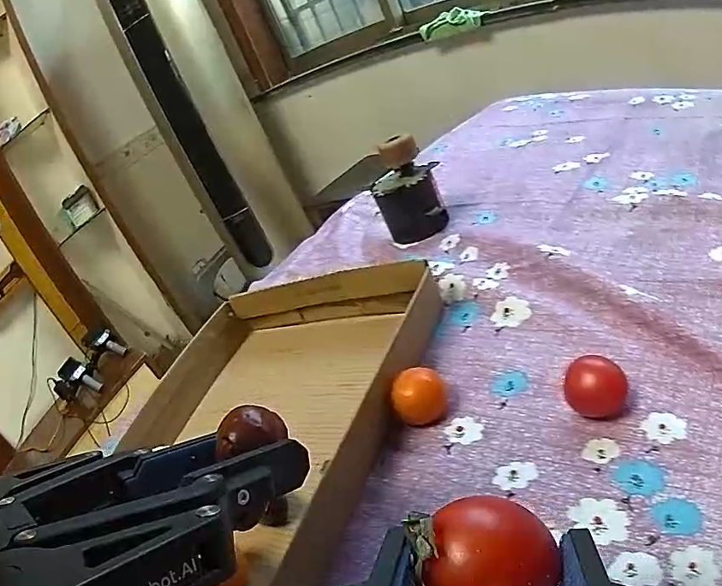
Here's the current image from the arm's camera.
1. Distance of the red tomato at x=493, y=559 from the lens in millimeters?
Roughly 97 millimeters
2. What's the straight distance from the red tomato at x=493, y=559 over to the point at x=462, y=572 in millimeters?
Roughly 7 millimeters
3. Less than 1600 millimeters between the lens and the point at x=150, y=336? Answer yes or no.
No
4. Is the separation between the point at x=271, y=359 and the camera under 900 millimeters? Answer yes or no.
Yes
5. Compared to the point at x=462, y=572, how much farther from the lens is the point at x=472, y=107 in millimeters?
Roughly 1459 millimeters
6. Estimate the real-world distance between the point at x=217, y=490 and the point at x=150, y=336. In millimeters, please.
Roughly 2220 millimeters
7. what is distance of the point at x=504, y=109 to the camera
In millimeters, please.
Roughly 726 millimeters
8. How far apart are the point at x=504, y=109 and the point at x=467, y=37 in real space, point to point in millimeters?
Roughly 854 millimeters
